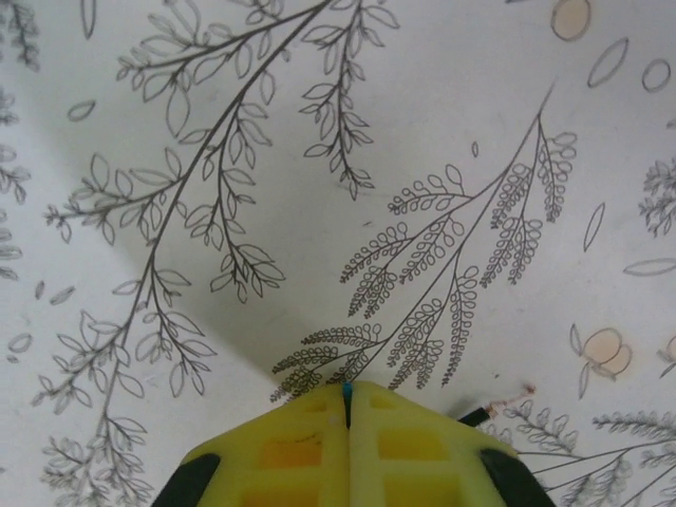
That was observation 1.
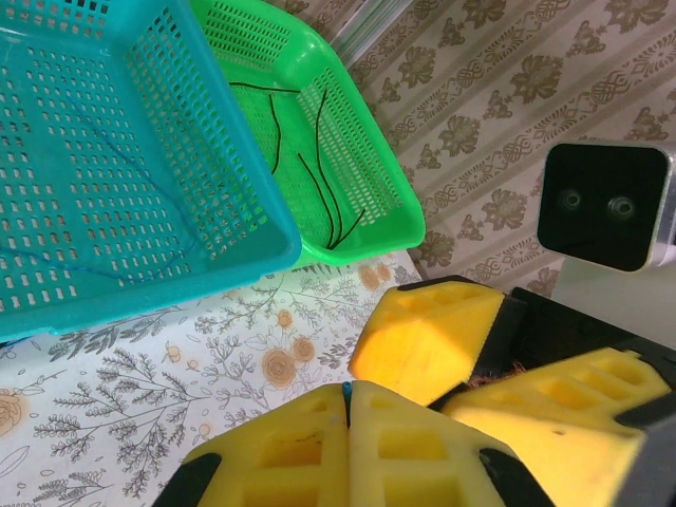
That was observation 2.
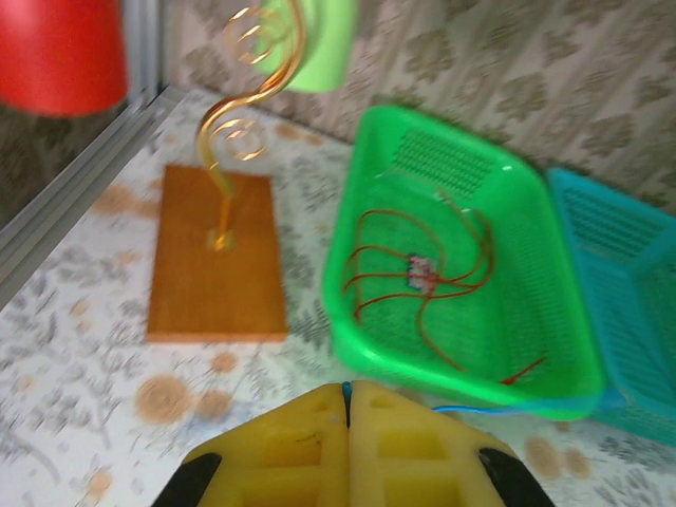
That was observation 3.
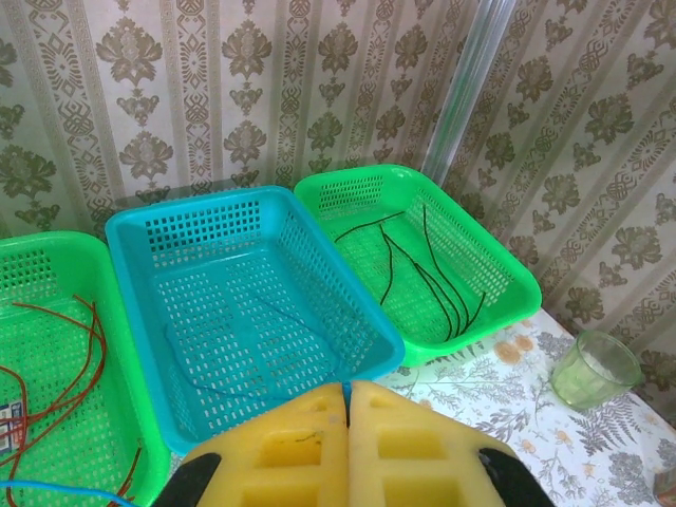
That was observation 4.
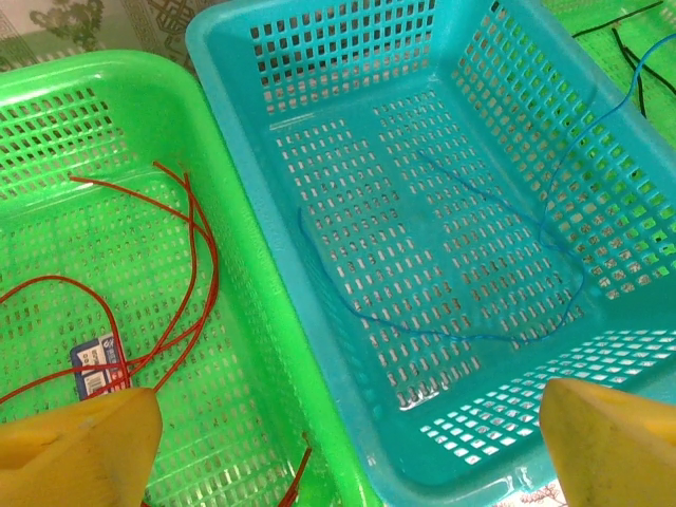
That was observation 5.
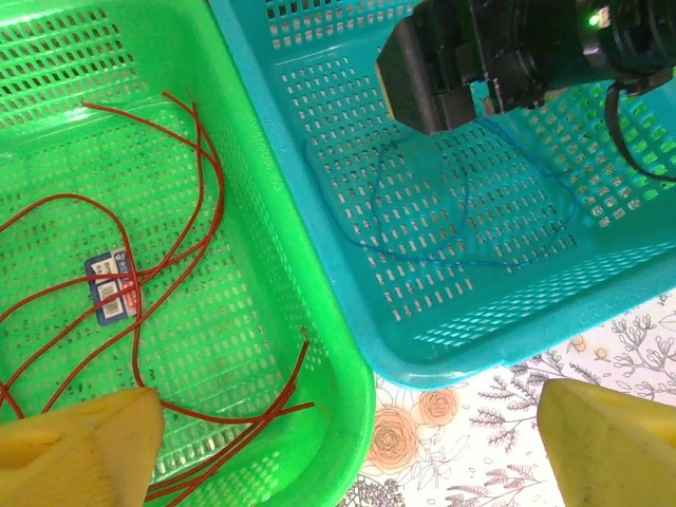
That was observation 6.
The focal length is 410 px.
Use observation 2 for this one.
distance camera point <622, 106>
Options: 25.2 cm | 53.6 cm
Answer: 53.6 cm
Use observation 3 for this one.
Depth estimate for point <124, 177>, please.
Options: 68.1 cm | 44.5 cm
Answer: 44.5 cm
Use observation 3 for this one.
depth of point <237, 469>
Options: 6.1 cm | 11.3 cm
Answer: 6.1 cm
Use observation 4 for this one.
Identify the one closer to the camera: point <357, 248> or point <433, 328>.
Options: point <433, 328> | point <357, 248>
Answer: point <433, 328>
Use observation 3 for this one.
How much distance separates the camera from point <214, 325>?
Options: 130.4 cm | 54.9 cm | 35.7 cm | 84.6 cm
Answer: 35.7 cm
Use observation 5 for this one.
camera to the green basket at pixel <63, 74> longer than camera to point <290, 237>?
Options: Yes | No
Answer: Yes
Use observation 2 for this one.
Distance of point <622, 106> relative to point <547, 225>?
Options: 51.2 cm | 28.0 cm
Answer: 51.2 cm
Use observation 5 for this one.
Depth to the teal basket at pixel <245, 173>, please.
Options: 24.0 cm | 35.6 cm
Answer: 24.0 cm
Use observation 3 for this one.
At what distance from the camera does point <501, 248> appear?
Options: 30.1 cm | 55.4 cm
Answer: 55.4 cm
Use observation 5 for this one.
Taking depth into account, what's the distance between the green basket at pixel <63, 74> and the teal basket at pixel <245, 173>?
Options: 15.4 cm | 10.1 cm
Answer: 15.4 cm
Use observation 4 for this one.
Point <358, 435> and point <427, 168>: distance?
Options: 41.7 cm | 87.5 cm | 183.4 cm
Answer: 87.5 cm
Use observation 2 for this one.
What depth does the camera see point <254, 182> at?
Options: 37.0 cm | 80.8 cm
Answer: 37.0 cm
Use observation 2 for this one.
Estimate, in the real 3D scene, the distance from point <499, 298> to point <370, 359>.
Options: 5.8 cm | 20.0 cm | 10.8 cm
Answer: 5.8 cm
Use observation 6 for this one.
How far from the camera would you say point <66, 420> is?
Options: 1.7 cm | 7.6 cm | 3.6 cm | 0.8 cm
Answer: 7.6 cm
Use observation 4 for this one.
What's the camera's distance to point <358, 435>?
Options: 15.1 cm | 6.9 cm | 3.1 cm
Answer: 6.9 cm
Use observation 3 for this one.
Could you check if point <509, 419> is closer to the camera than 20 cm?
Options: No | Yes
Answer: No
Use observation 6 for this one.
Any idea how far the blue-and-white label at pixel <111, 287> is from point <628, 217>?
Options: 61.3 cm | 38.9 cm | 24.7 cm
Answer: 38.9 cm
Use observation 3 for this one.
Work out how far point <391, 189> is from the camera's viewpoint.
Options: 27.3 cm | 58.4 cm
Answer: 58.4 cm
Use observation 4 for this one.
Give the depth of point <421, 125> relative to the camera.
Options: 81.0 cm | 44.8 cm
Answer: 81.0 cm
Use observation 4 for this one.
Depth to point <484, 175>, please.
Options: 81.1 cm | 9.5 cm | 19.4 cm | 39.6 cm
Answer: 81.1 cm
